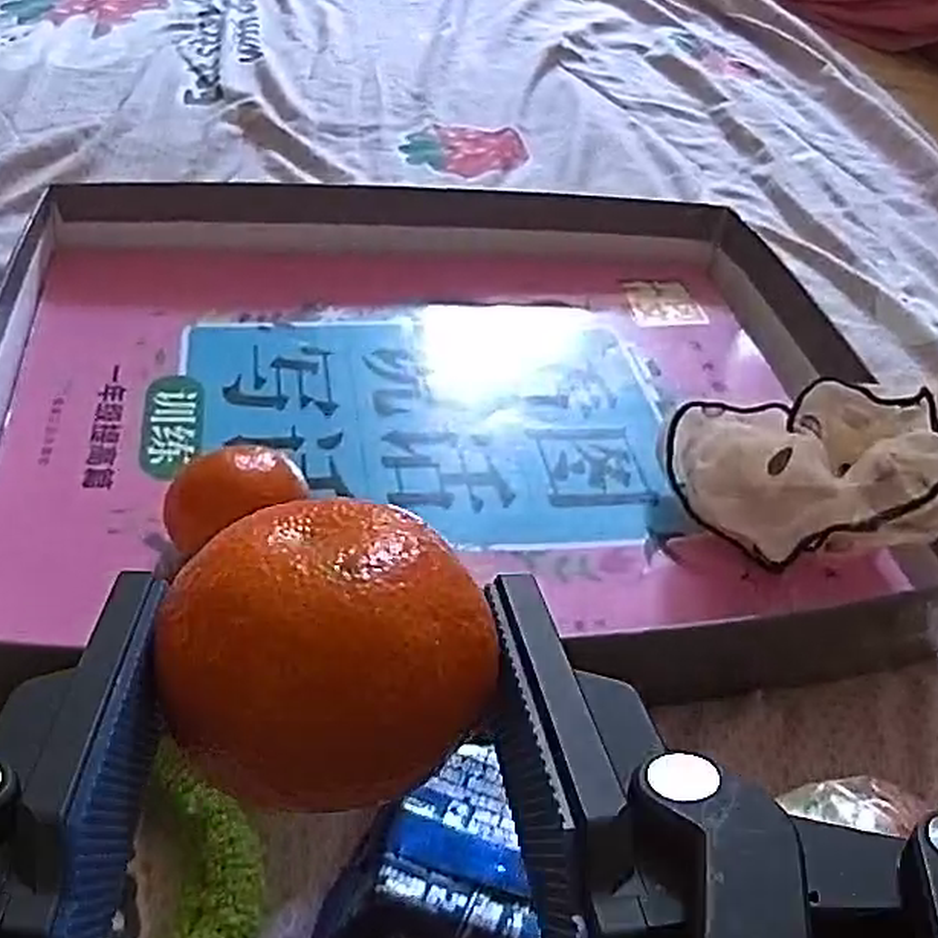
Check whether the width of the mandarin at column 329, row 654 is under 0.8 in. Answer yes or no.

no

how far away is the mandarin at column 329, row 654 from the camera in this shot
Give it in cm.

9.6 cm

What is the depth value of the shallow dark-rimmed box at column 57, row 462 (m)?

0.284 m

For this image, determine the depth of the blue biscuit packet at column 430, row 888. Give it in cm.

16.2 cm

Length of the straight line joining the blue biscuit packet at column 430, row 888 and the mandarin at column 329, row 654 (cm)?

10.0 cm

